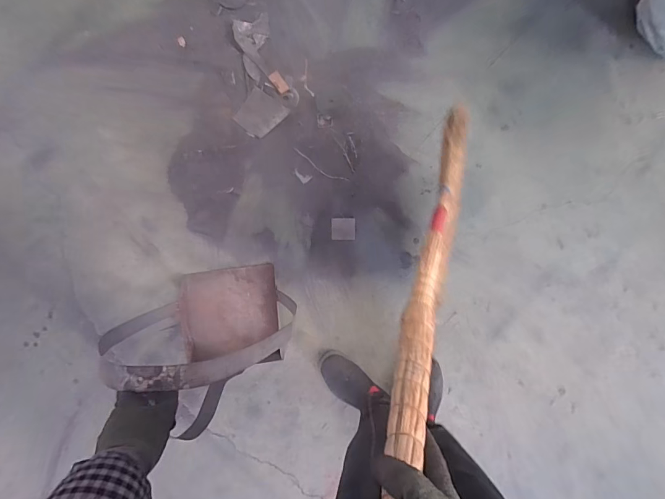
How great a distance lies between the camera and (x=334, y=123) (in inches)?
38.20

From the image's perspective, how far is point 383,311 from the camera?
1.026 metres

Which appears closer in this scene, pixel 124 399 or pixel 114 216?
pixel 124 399

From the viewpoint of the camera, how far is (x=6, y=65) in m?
0.896

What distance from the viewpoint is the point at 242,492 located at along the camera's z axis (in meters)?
1.043

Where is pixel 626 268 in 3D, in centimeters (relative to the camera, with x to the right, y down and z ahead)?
(80.8, 4.8, 106.9)

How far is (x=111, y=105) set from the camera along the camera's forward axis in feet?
3.035

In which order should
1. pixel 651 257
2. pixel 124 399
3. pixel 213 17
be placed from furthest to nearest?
pixel 651 257 → pixel 213 17 → pixel 124 399

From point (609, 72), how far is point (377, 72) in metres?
0.629

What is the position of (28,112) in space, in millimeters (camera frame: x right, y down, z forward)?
(-832, -376, 908)

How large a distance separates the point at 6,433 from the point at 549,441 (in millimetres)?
1517

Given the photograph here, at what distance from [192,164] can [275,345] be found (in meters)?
0.603

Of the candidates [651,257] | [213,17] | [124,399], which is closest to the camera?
[124,399]

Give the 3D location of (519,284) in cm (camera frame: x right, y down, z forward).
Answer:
(51.4, 9.2, 105.3)

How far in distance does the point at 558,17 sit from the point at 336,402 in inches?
48.85

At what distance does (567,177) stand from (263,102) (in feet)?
2.833

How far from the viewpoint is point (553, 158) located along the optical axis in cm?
102.4

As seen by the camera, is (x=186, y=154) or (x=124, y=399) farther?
(x=186, y=154)

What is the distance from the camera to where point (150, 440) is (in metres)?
0.432

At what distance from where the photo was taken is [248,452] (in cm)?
103.0

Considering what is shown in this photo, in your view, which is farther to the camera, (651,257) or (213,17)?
(651,257)

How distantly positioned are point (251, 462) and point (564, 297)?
0.982m

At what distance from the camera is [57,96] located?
91.0 centimetres
